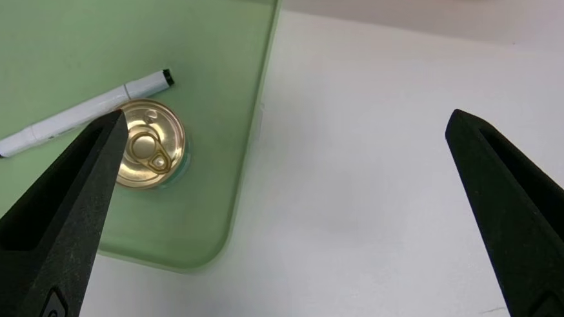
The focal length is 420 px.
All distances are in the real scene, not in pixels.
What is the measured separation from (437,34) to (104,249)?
1.044 feet

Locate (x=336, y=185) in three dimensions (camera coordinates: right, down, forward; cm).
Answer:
(4.1, 2.0, 32.8)

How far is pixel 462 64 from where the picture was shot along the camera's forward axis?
34.8 cm

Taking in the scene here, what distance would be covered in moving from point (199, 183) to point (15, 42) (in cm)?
20.6

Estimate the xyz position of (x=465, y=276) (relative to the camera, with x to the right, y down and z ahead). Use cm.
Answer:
(13.3, 8.6, 31.9)

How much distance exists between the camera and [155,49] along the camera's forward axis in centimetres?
34.2

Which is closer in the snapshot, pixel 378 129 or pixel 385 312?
pixel 385 312

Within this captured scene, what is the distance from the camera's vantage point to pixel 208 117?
1.094ft

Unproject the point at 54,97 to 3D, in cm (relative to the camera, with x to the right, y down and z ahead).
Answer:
(-19.0, -5.1, 33.3)

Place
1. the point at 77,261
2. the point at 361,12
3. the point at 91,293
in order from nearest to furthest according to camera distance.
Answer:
the point at 77,261 → the point at 91,293 → the point at 361,12

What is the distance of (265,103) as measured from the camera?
0.338 metres

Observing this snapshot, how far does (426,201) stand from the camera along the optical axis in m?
0.328

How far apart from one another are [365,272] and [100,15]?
11.92 inches

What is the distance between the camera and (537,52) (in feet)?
1.153

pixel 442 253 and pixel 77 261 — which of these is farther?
pixel 442 253

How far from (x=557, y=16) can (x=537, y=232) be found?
0.354 meters

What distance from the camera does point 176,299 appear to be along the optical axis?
311 mm

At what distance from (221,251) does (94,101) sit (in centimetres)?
15.4

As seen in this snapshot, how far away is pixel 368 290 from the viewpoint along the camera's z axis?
31.5cm

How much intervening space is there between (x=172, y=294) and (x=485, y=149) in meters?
0.268

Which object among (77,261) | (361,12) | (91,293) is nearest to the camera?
(77,261)

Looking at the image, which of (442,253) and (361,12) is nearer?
(442,253)

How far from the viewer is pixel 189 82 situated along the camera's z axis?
1.109 ft
